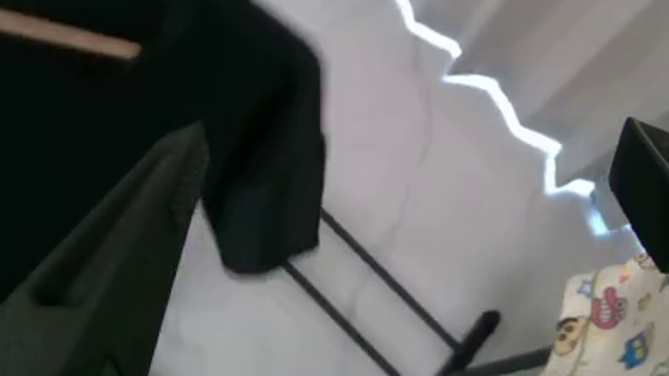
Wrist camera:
Compute the depth of pixel 424,373 in camera coordinates. Use metres. Answer in a sentence. -> Seen from the camera, pixel 424,373 lies at a depth of 1.18 meters.
When you look at this photo, can you tell me which of the two, pixel 556,283 or pixel 302,332, is positioned farther away from the camera that took it? Answer in a sentence. -> Ranking pixel 556,283 and pixel 302,332 by depth, the farther comes out as pixel 556,283.
Estimate the distance from the camera to pixel 590,105. Use metres. Tell me briefly. -> Pixel 590,105 has a depth from the camera of 1.32 meters.
How far away does pixel 387,11 sit from the point where this was shot in metres? Answer in a sentence. -> The estimated depth of pixel 387,11 from the camera is 1.55 meters.
